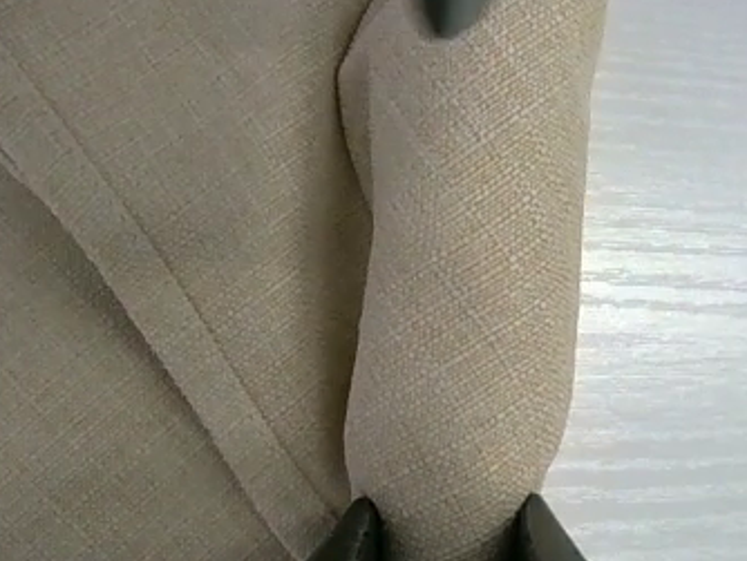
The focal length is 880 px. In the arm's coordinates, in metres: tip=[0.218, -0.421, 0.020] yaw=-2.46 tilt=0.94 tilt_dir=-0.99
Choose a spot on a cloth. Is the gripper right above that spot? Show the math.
Cloth: pixel (139, 253)
Going straight down, the gripper lands at: (443, 517)
Offset right in the picture ≈ -0.052 m
Offset up in the picture ≈ 0.046 m
Picture right, in the arm's axes = (cos(yaw), sin(yaw)) = (cos(-2.46), sin(-2.46)) = (-0.777, -0.630)
Picture up, in the arm's axes = (-sin(yaw), cos(yaw)) = (0.630, -0.777)
Move = offset right * picture right + offset up * picture up = -0.052 * (-0.777, -0.630) + 0.046 * (0.630, -0.777) = (0.069, -0.003) m
New position = tip + move = (0.218, -0.421) + (0.069, -0.003) = (0.287, -0.424) m
Length of the move = sqrt(0.069^2 + (-0.003)^2) = 0.069 m
Lined up (within 0.02 m)? 0.069 >= 0.02, so no
